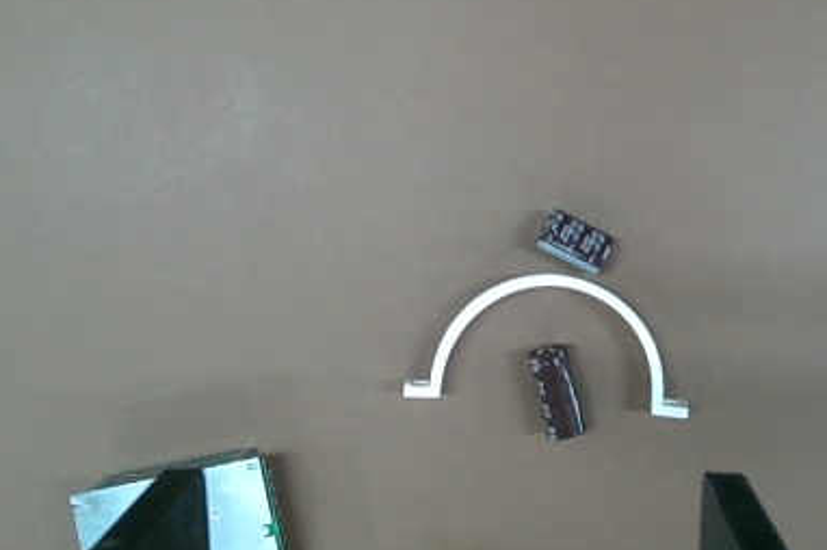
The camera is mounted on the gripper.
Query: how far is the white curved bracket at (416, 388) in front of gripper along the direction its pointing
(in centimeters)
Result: roughly 40.6 cm
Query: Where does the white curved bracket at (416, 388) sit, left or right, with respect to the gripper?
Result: left
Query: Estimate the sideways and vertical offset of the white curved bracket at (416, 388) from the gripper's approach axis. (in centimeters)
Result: 5.3 cm to the left and 10.2 cm down
